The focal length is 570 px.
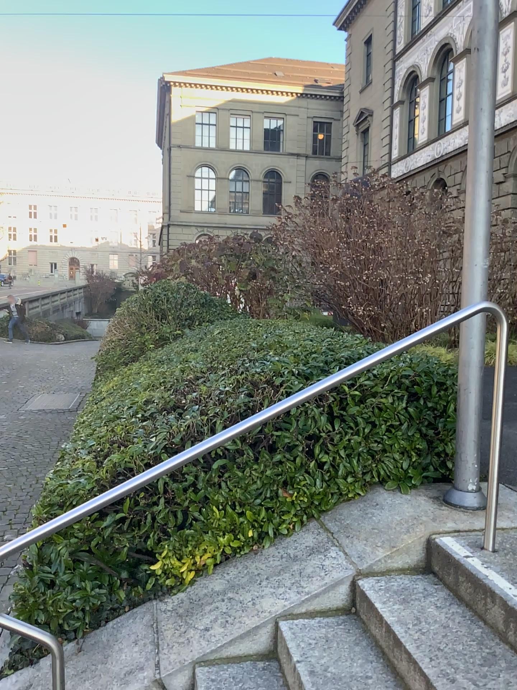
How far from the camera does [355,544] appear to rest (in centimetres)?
255

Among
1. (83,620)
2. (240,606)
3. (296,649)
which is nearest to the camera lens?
(296,649)

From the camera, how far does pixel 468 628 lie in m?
1.97

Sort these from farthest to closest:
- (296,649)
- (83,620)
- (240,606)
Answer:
1. (83,620)
2. (240,606)
3. (296,649)

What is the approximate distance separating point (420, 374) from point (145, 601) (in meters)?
1.87

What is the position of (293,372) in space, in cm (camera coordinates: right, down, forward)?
(22, 21, 345)

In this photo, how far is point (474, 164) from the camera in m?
2.62

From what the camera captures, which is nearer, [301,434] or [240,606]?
[240,606]

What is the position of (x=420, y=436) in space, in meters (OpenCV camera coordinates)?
(0.90, 0.55, 3.15)

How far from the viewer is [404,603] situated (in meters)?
2.11

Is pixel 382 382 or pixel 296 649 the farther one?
pixel 382 382

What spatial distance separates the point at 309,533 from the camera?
109 inches

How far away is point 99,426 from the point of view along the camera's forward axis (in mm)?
3676

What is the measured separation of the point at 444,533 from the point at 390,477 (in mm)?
609

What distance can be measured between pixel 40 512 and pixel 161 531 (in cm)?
63

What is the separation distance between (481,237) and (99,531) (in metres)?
2.35

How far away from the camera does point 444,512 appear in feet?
8.55

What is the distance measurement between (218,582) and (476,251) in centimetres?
197

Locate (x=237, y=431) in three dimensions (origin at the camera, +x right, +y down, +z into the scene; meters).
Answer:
(-0.09, 0.40, 2.44)

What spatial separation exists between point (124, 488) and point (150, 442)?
3.04ft

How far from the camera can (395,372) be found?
3.13 meters

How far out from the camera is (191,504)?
9.46 feet
